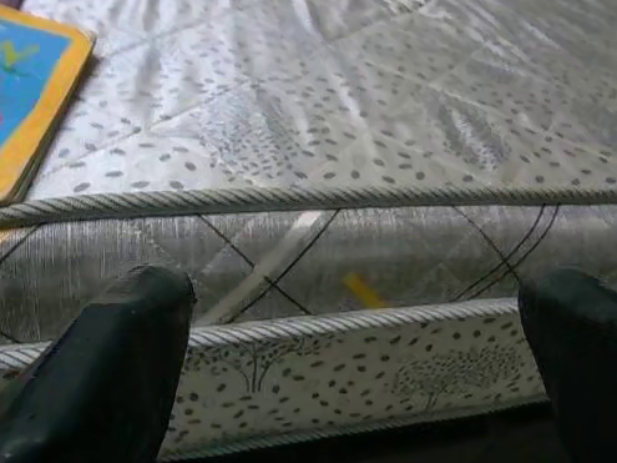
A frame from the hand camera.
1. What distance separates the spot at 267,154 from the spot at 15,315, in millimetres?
155
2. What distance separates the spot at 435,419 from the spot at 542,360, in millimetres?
329
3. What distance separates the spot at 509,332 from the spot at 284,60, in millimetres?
264
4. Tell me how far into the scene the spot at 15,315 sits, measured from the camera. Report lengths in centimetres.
24.0
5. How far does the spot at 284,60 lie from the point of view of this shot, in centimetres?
40.8
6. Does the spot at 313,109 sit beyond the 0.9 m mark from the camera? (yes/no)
no
